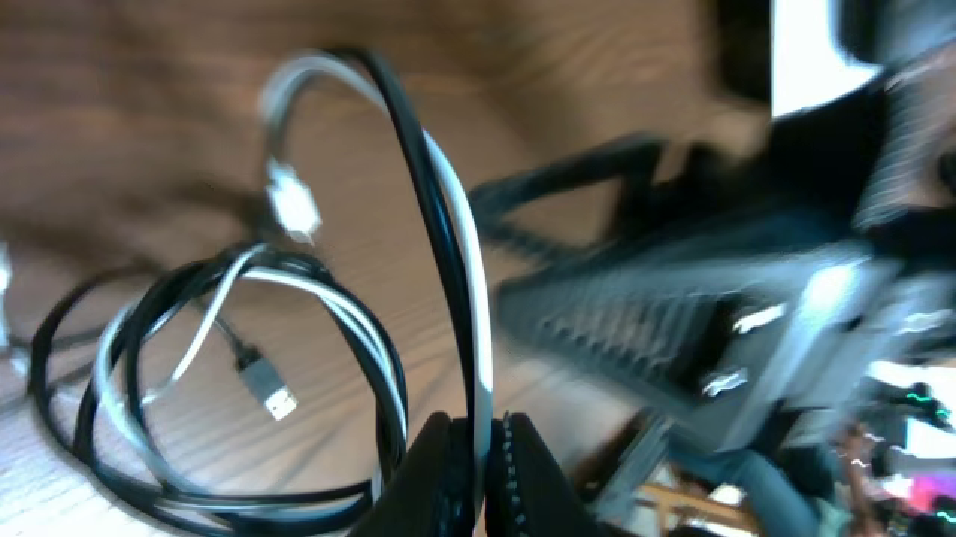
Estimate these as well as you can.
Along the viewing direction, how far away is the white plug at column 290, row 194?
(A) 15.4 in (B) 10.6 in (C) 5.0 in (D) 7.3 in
B
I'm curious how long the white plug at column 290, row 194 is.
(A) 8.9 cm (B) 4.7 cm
B
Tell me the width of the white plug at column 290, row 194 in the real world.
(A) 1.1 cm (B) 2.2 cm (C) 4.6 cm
B
